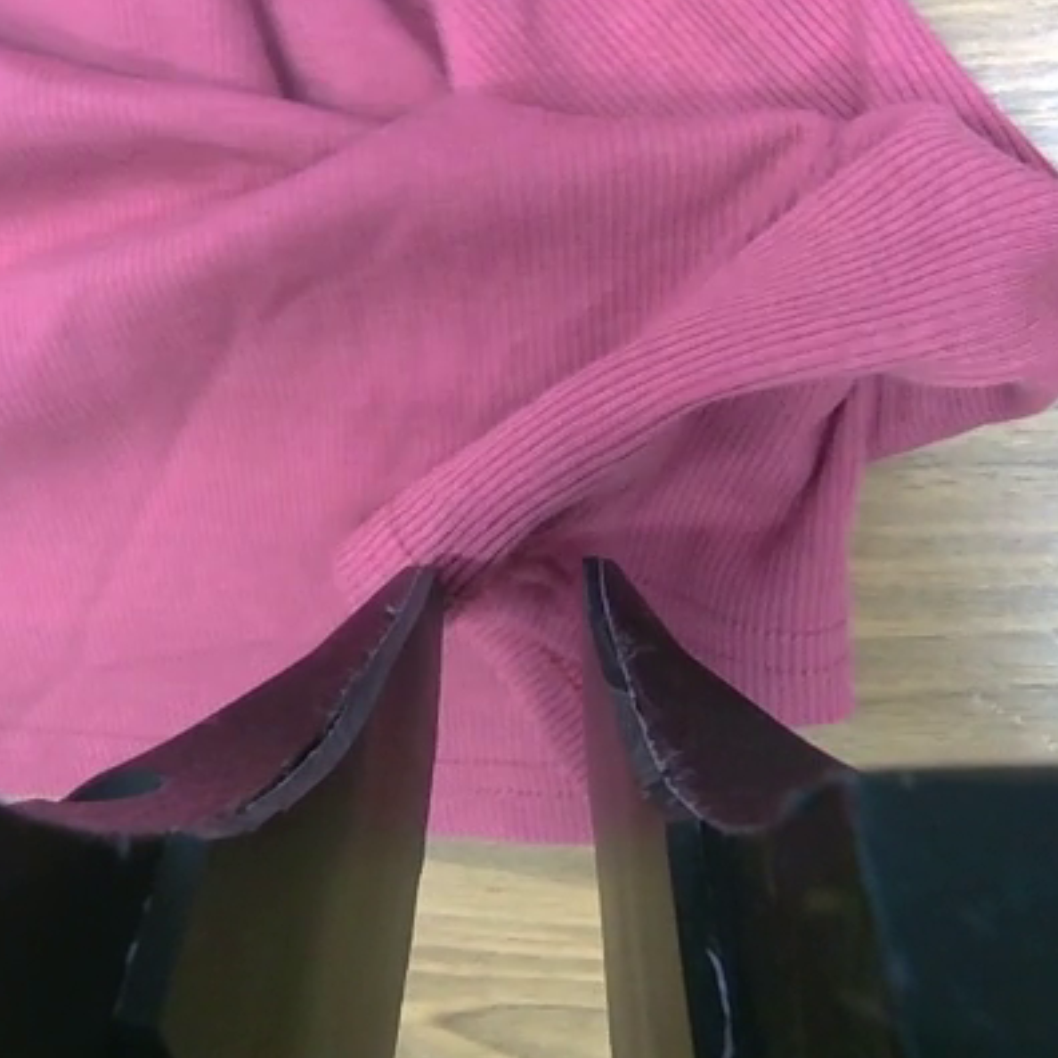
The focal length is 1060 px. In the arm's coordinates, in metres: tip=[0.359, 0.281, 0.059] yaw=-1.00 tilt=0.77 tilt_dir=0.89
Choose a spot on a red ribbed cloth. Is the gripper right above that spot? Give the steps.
Red ribbed cloth: pixel (228, 212)
Where the gripper would land: (534, 568)
Gap right in the picture ≈ -0.038 m
Gap up in the picture ≈ 0.053 m
Picture right, in the arm's axes = (cos(yaw), sin(yaw)) = (cos(-1.00), sin(-1.00)) = (0.540, -0.841)
Picture up, in the arm's axes = (-sin(yaw), cos(yaw)) = (0.841, 0.540)
Move = gap right × picture right + gap up × picture up = -0.038 × (0.540, -0.841) + 0.053 × (0.841, 0.540) = (0.024, 0.061) m
Goal = tip + move = (0.359, 0.281) + (0.024, 0.061) = (0.383, 0.342) m
Length of the move = √(0.024² + 0.061²) = 0.066 m
Lined up (within 0.02 m)? 0.066 ≥ 0.02, so no
